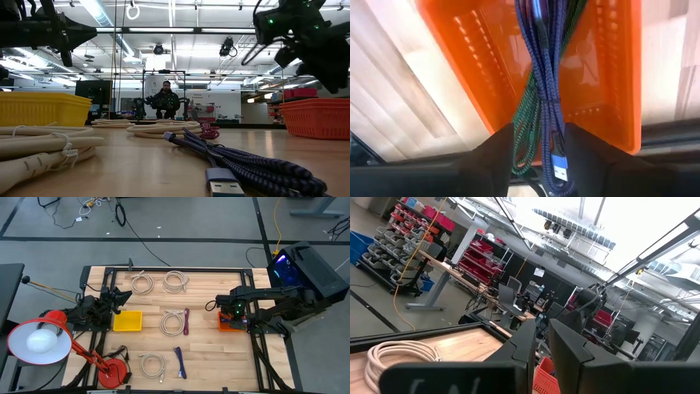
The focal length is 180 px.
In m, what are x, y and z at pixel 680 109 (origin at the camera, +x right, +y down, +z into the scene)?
(0.176, 0.011, 0.196)

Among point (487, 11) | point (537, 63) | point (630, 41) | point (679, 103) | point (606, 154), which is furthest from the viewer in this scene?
point (679, 103)

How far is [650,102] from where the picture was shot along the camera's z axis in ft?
0.64

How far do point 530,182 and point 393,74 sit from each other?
236 mm

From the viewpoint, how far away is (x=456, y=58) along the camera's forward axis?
11.8 cm

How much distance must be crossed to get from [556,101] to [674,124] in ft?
0.57

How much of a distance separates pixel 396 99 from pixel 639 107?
11.20 inches

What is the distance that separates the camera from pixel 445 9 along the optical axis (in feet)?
0.36

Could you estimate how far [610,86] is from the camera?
158 mm

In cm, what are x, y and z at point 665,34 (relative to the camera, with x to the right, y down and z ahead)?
(12.7, -5.9, 15.6)

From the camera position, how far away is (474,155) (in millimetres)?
64

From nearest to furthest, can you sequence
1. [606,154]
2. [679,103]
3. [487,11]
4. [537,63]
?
1. [606,154]
2. [537,63]
3. [487,11]
4. [679,103]

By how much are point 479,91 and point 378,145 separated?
0.997ft

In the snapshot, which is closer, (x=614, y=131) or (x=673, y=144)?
(x=614, y=131)

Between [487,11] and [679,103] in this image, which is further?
[679,103]

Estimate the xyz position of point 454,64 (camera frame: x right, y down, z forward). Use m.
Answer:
(-0.045, -0.023, 0.117)

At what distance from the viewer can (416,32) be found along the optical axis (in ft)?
0.61

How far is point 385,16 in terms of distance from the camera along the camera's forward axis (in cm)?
18.0

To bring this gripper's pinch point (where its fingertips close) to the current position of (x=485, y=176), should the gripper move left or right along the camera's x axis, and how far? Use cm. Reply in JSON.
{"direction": "left", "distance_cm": 2.1}

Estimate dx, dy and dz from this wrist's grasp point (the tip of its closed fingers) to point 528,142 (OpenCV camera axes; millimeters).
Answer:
(-6, 17, 40)

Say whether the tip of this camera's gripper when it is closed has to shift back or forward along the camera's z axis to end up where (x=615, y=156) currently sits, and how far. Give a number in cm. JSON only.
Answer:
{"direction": "back", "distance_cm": 4.4}

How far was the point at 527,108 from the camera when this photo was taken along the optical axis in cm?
14.2

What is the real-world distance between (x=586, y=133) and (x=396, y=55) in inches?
8.85

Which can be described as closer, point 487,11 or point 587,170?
point 587,170

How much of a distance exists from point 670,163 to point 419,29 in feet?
1.12

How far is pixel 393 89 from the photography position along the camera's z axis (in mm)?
235

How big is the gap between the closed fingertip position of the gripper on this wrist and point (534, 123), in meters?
0.04
